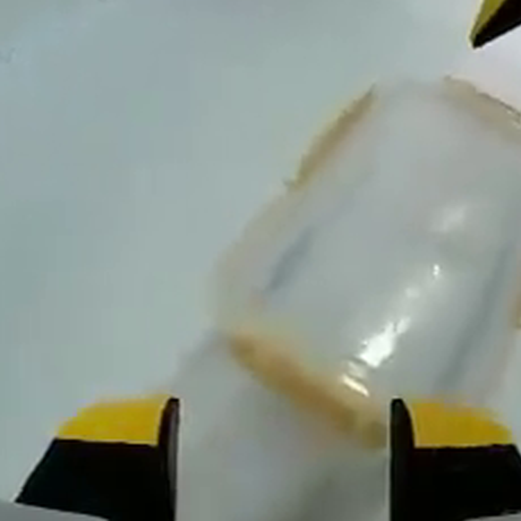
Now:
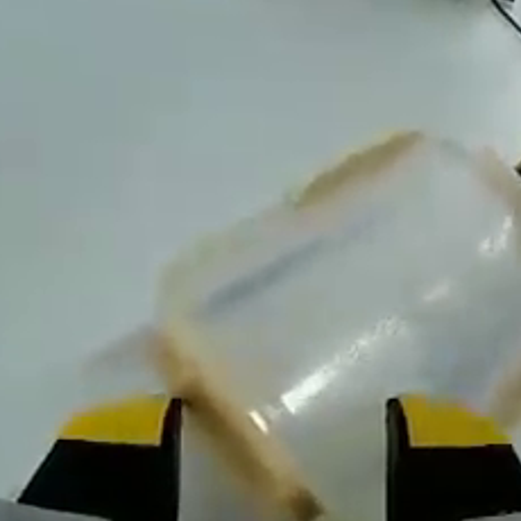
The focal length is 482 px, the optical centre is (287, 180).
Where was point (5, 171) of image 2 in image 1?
[39, 246]
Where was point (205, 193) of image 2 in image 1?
[216, 199]
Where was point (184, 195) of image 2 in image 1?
[200, 207]
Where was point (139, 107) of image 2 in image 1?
[131, 147]
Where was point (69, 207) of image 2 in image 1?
[106, 255]
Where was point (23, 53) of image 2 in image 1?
[10, 139]
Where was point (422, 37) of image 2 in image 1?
out of view
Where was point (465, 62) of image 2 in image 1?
out of view
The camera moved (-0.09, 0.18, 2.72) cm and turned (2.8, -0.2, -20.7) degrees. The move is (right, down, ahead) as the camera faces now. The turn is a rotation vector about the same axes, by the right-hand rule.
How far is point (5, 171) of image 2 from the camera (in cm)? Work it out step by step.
In image 1: (39, 246)
Lens distortion: too large to triangulate
Depth by eye ~ 21.6 cm
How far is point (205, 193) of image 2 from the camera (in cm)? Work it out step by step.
In image 1: (216, 199)
Lens distortion: small
With the camera's turn undone = (216, 199) rotated by (-2.8, 0.2, 20.7) degrees = (211, 196)
Disparity in x = 211 - 205 = 6 px, too small to triangulate
Depth by eye ~ 24.8 cm
